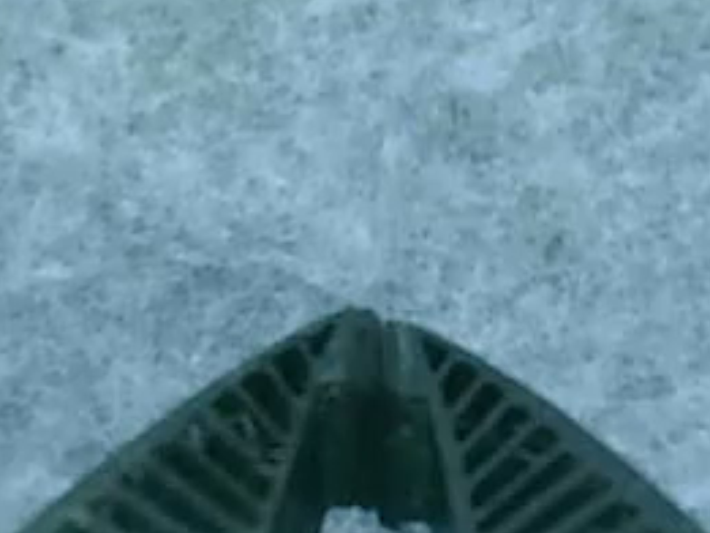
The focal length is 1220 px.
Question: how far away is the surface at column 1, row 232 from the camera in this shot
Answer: 15.1 centimetres

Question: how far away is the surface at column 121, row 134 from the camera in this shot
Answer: 14.9 centimetres

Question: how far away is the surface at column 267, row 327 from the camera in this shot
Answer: 14.5 centimetres

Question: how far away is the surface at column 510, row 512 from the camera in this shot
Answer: 10.1 centimetres

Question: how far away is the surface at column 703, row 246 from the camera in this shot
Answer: 13.8 centimetres

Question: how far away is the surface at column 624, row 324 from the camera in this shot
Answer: 13.9 centimetres

